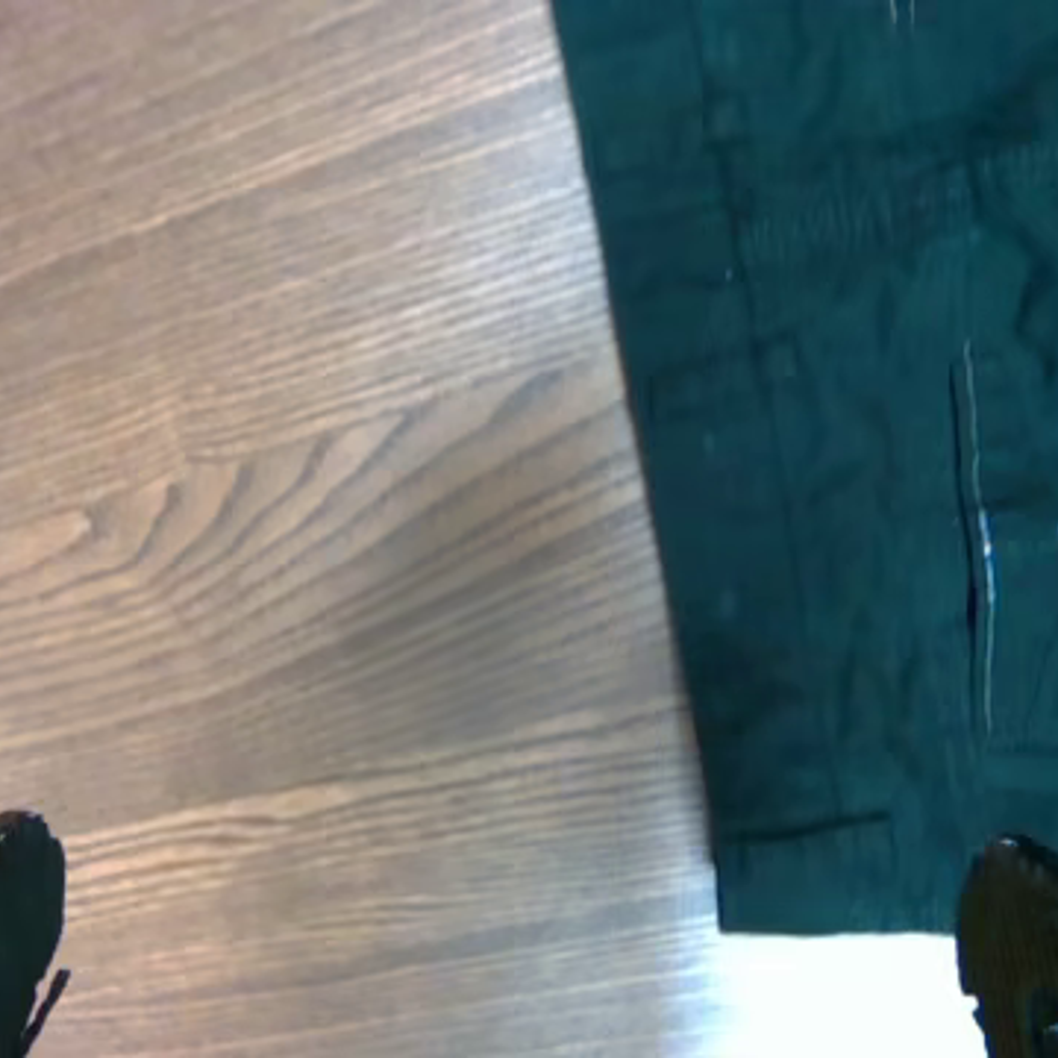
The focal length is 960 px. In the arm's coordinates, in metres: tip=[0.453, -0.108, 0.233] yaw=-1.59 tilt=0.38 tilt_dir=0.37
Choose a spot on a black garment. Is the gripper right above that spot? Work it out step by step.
Black garment: at (1027, 236)
Spot straight below the gripper: (618, 558)
Error right in the image: about 0.124 m
Error up in the image: about 0.104 m
Image right, in the arm's axes = (cos(yaw), sin(yaw)) = (cos(-1.59), sin(-1.59)) = (-0.019, -1.000)
Image up, in the arm's axes = (-sin(yaw), cos(yaw)) = (1.000, -0.019)
Move = error right * image right + error up * image up = 0.124 * (-0.019, -1.000) + 0.104 * (1.000, -0.019) = (0.102, -0.126) m
New position = tip + move = (0.453, -0.108) + (0.102, -0.126) = (0.555, -0.234) m
Distance to move = sqrt(0.102^2 + (-0.126)^2) = 0.162 m
Lined up (within 0.02 m)? 0.162 >= 0.02, so no
